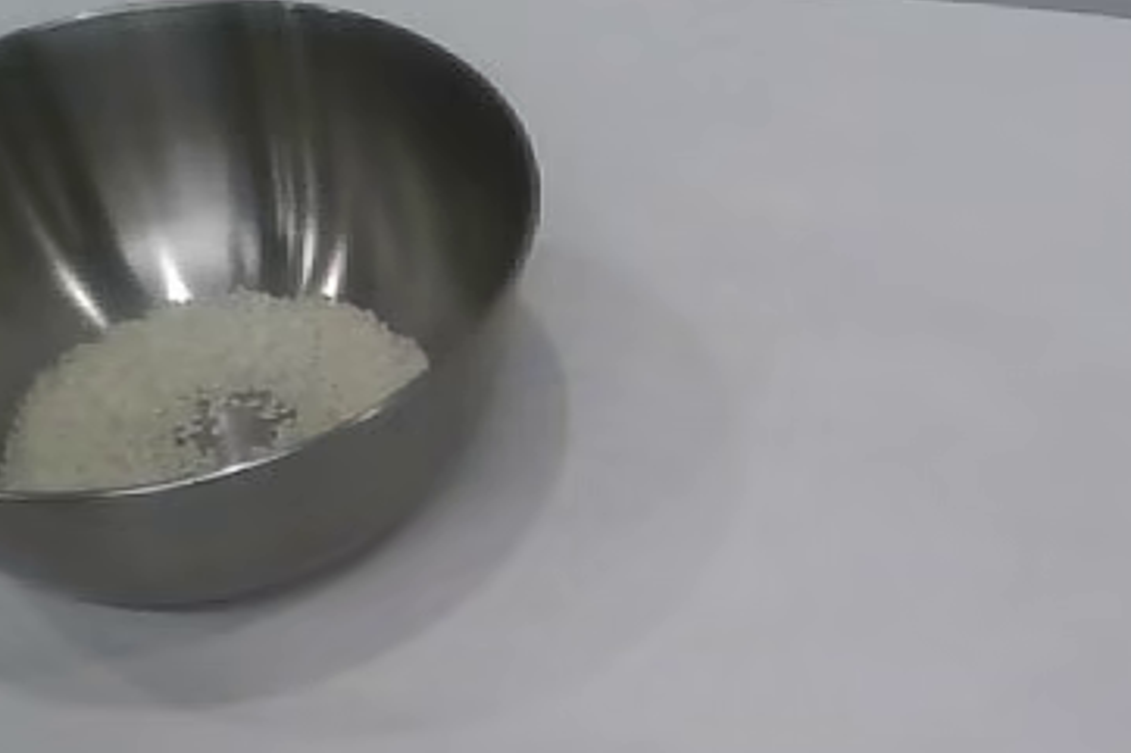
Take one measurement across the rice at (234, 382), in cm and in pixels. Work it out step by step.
True span ≈ 12.0 cm
Endpoints: (11, 427), (416, 346)
Span in the image = √((416 − 11)² + (427 − 346)²) = 413 px
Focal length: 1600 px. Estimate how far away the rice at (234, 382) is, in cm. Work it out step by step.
Depth = focal length × true span ÷ span in the image = 1600 × 12.0 ÷ 413 = 46.5 cm
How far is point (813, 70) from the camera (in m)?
0.61
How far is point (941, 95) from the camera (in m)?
0.59
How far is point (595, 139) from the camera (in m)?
0.58
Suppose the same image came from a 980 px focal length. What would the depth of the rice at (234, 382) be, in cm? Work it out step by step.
Depth = focal length × true span ÷ span in the image = 980 × 12.0 ÷ 413 = 28.5 cm
